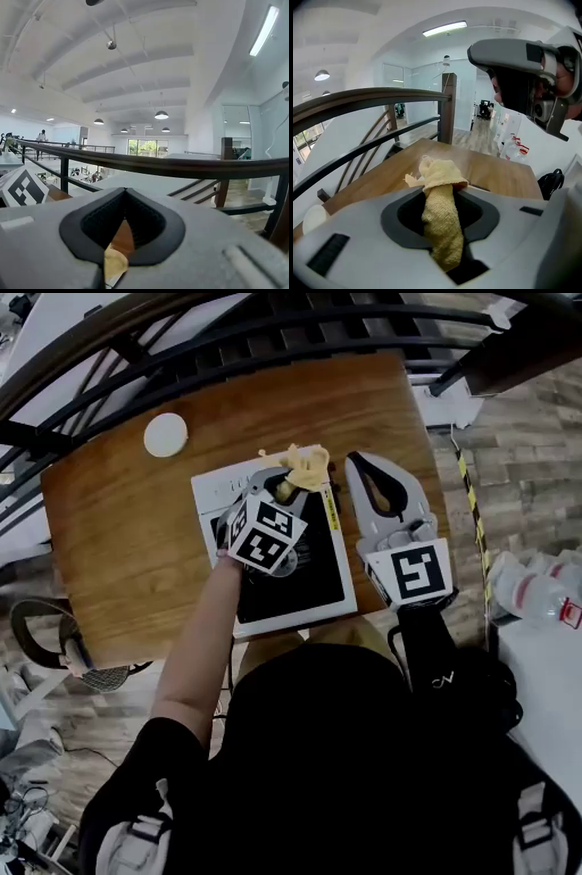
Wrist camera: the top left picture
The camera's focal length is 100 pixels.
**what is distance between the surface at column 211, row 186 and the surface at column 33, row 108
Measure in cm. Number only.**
657.4

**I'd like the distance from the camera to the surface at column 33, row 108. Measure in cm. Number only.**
281.5

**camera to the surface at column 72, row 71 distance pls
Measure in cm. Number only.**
276.6

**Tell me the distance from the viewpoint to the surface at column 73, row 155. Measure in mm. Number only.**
597

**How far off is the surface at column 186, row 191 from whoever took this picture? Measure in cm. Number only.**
177.0

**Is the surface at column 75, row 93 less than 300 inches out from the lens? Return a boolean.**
True

